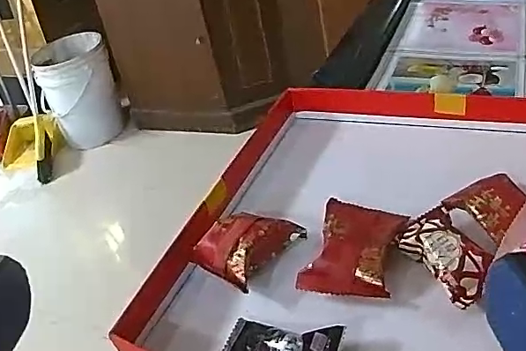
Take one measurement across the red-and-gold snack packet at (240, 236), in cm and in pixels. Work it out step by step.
Physical span: about 3.6 cm
Edges: (223, 218), (265, 263)
Apparent span = sqrt((265 - 223)^2 + (263 - 218)^2) = 62 px
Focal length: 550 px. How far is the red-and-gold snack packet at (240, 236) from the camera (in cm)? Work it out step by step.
Depth = focal length * physical span / apparent span = 550 * 3.6 / 62 = 31.9 cm
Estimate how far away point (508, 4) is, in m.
0.616
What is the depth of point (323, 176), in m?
0.383
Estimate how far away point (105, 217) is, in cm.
162.7
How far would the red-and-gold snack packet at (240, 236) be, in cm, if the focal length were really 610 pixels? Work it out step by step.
Depth = focal length * physical span / apparent span = 610 * 3.6 / 62 = 35.4 cm
